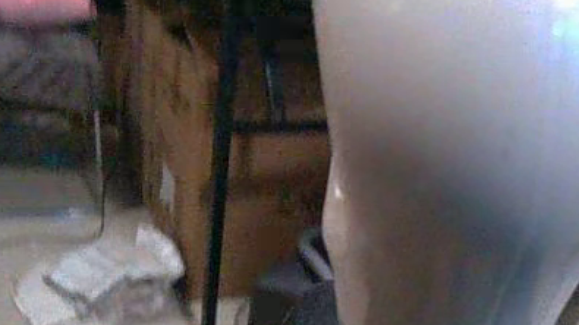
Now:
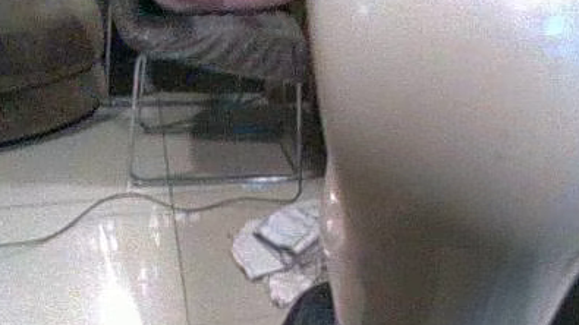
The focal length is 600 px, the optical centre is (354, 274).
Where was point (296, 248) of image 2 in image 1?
[93, 294]
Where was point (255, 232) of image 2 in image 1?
[45, 276]
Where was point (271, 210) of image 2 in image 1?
[65, 250]
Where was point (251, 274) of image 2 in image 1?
out of view
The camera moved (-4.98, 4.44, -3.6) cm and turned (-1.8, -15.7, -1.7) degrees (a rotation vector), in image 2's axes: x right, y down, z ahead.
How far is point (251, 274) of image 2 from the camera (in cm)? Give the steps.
In image 1: out of view, so can't triangulate
Depth ≈ 125.0 cm
